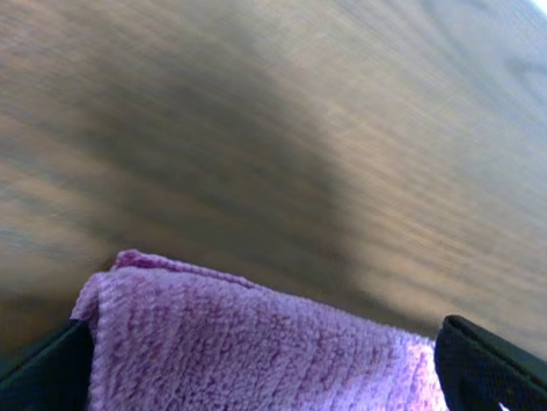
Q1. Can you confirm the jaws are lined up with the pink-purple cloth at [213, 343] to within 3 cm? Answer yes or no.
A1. Yes

